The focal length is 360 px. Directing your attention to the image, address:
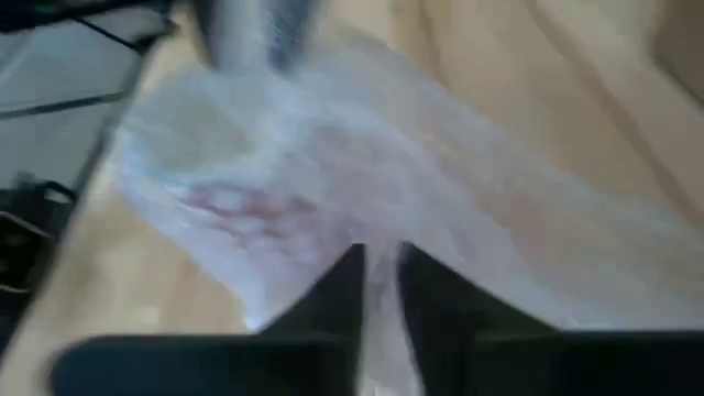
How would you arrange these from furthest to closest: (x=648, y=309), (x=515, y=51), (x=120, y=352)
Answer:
(x=515, y=51) > (x=648, y=309) > (x=120, y=352)

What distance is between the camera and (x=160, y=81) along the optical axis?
375 millimetres

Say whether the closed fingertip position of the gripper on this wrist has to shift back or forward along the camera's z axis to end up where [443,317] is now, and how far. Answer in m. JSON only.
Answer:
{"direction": "back", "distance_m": 0.042}

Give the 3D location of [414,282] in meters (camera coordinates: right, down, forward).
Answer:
(0.015, 0.019, 0.084)

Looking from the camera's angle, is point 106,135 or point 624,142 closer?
point 624,142

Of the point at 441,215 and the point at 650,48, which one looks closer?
the point at 441,215

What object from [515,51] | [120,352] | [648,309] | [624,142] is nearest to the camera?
[120,352]

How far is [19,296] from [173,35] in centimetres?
33.6

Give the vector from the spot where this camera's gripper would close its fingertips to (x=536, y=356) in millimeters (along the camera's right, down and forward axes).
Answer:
(11, 0, -68)

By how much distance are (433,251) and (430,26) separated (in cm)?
24.9

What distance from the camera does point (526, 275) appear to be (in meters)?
0.18

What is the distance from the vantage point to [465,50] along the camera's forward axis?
0.31m

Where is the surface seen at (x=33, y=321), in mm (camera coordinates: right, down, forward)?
(-203, 78, 225)

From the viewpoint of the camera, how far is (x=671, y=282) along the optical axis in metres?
0.17

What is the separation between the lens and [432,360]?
7.4 centimetres

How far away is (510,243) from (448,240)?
0.03 m

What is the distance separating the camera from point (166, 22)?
458mm

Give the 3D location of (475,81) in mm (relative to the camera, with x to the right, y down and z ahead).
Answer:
(99, -95, 286)

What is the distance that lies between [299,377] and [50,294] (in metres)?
0.28

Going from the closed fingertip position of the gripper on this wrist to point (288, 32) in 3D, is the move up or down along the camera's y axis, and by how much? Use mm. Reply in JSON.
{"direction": "up", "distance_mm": 88}

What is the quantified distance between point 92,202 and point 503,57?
1.167 ft

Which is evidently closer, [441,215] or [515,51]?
[441,215]

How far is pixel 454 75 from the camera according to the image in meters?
0.29

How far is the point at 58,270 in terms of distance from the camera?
24.7 cm

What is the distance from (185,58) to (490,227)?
369 millimetres

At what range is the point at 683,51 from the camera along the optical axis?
0.24 m

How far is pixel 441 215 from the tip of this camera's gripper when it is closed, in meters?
0.11
